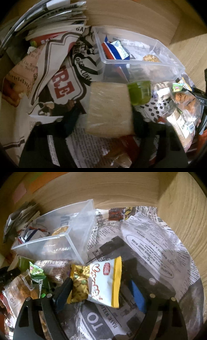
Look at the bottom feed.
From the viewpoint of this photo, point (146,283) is 10.8 cm away.
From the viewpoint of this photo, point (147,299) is 6.0 cm away.
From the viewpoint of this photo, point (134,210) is 24.8 cm away.
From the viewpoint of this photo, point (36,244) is 10.9 cm away.
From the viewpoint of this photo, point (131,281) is 9.5 cm away.
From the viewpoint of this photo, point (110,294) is 8.4 cm away.
